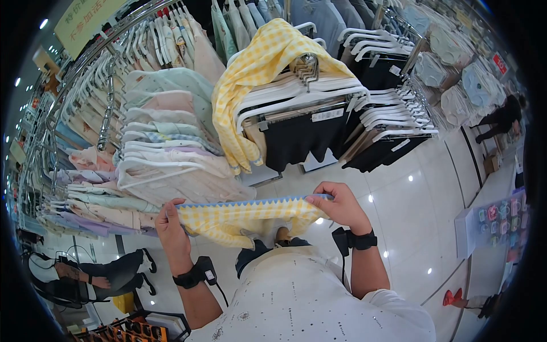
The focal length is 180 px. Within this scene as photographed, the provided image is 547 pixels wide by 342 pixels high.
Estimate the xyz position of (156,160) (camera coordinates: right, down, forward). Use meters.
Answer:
(-0.308, -0.009, 0.406)

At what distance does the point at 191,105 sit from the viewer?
1.859 ft

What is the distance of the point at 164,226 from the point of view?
0.935 ft

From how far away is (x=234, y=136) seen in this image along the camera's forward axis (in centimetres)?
42.7

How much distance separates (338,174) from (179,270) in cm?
133.3

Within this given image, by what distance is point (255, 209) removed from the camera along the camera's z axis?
349 mm

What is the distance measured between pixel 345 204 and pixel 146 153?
0.499 meters

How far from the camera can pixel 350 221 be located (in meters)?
0.320

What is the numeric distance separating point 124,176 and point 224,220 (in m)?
0.366

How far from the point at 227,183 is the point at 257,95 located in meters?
0.456

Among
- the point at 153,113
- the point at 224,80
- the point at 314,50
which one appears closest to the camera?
the point at 314,50

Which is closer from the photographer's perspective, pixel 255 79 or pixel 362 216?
pixel 362 216

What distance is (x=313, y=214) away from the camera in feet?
1.219

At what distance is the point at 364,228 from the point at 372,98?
0.417 metres

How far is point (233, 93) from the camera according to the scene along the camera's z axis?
1.232 feet

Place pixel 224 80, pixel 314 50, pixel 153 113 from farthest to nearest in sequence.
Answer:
pixel 153 113
pixel 224 80
pixel 314 50

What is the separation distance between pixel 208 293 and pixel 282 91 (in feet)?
1.624

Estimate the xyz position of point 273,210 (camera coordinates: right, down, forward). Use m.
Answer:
(0.006, 0.097, 0.362)

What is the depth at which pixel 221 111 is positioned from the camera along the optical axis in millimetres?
363

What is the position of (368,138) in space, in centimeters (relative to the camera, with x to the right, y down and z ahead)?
(36.9, -9.7, 58.3)

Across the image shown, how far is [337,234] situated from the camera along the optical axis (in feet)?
1.134

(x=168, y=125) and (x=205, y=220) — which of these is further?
(x=168, y=125)

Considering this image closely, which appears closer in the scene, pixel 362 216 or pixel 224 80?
pixel 362 216
